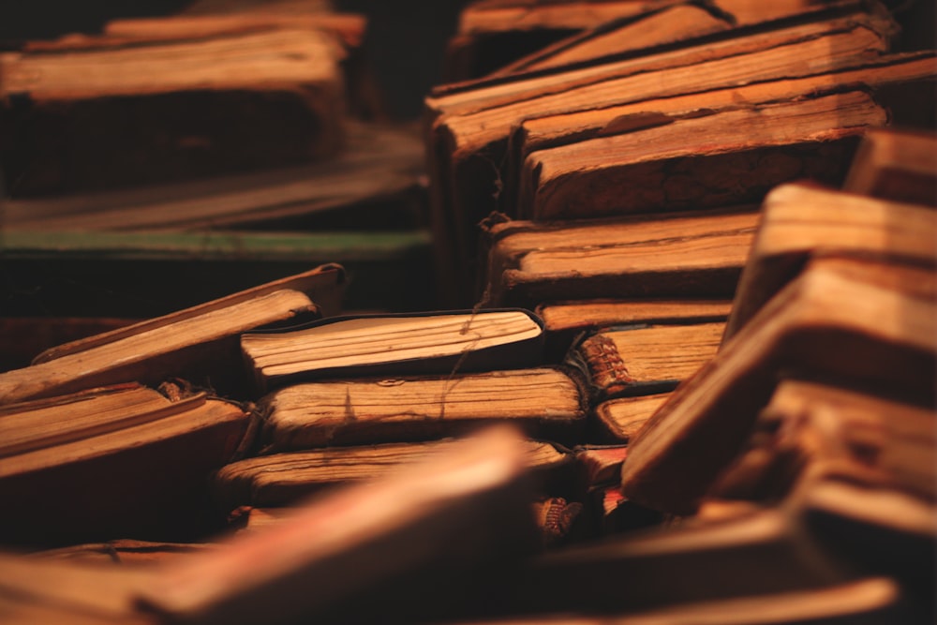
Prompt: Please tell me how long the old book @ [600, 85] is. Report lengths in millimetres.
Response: 222 mm.

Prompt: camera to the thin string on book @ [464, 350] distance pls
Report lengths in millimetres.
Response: 529 mm.

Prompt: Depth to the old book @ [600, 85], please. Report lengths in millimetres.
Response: 615 mm.

